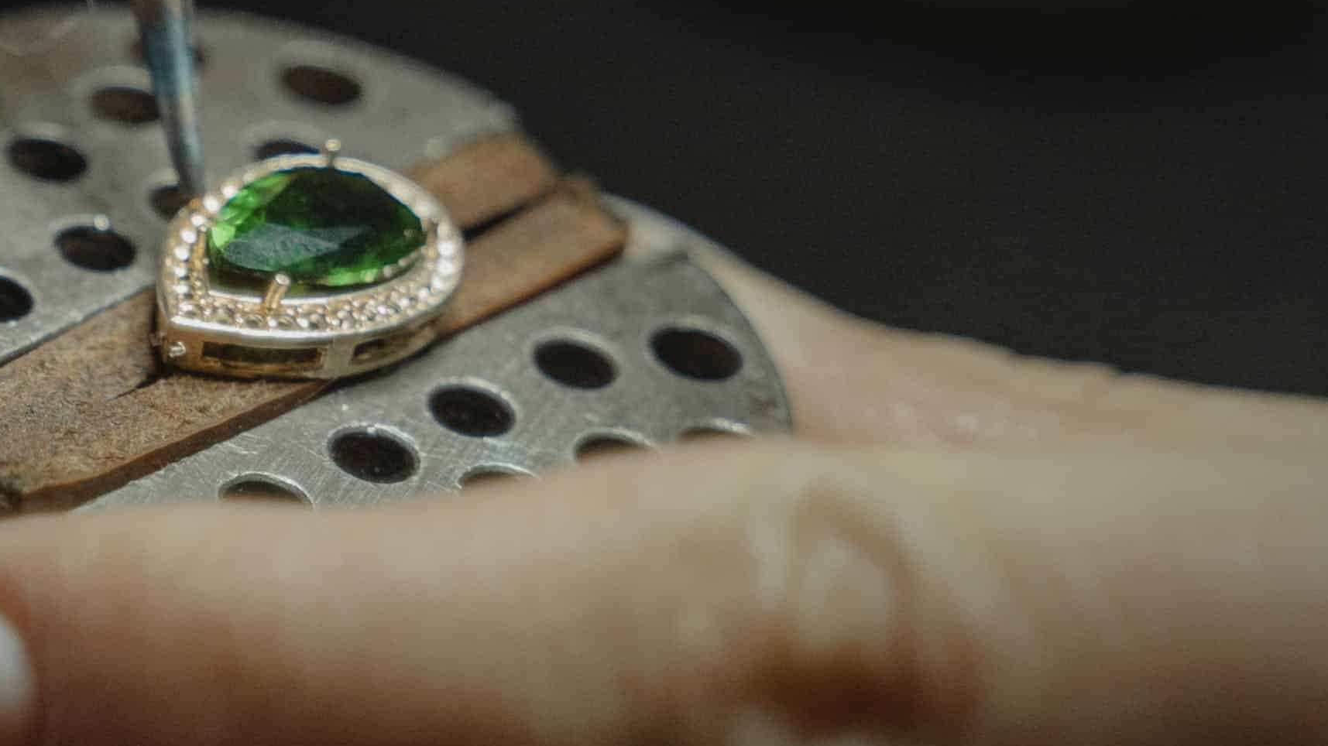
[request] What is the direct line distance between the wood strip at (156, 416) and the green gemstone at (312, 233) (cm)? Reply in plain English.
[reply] The wood strip at (156, 416) and the green gemstone at (312, 233) are 1.3 cm apart.
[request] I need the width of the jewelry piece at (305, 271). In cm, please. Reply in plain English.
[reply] The jewelry piece at (305, 271) is roughly 1.0 cm across.
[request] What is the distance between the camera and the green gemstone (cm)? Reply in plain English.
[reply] The distance from the camera to the green gemstone is 16.4 cm.
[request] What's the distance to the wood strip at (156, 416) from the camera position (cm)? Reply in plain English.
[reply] From the lens, the wood strip at (156, 416) is about 15.6 cm away.
